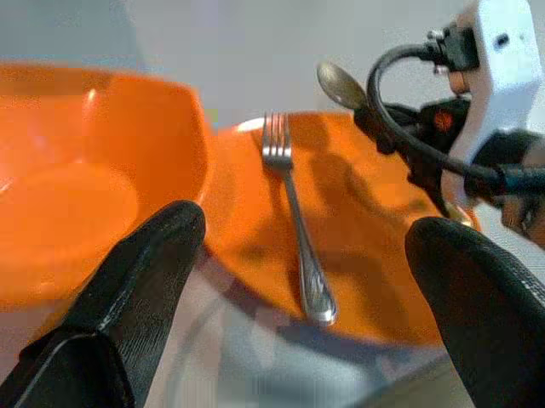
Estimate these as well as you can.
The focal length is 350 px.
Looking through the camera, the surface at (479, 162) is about 19 cm away.
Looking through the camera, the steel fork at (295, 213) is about 23 cm away.
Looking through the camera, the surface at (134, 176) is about 24 cm away.
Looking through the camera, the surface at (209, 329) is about 18 cm away.
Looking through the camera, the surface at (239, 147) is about 28 cm away.
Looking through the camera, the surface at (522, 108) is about 18 cm away.
